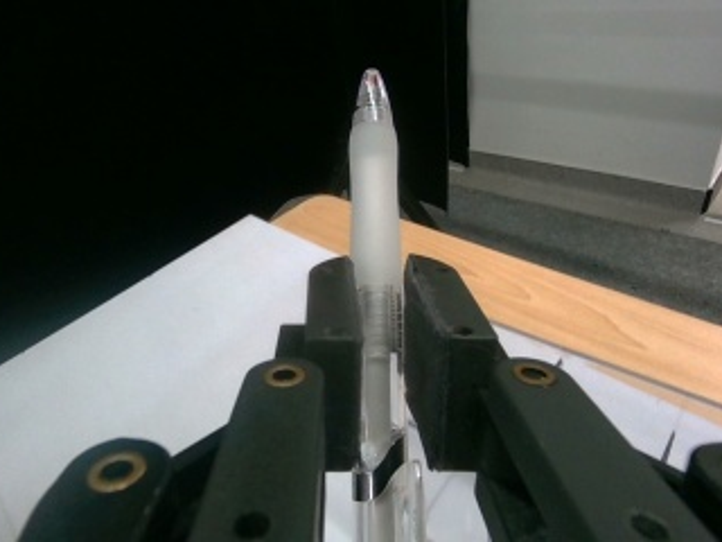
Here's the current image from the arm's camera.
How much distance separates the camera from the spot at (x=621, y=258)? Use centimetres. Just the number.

135.6

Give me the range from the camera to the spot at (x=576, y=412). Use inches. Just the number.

2.5

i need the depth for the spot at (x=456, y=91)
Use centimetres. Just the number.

170.3

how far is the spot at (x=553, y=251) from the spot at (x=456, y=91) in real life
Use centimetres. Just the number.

66.6

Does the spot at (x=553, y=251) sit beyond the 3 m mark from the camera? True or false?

false

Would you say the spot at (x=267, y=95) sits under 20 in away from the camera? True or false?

false

